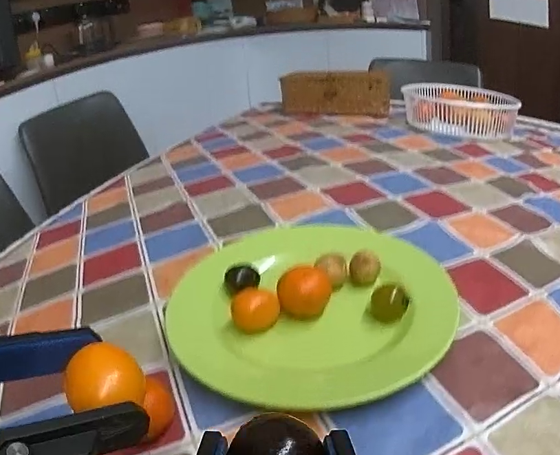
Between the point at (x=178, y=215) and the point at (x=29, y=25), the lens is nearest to the point at (x=178, y=215).
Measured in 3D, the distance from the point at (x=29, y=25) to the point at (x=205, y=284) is 160.6 cm.
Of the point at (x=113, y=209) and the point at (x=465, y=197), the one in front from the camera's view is the point at (x=465, y=197).
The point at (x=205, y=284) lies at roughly 34.5 cm from the camera.
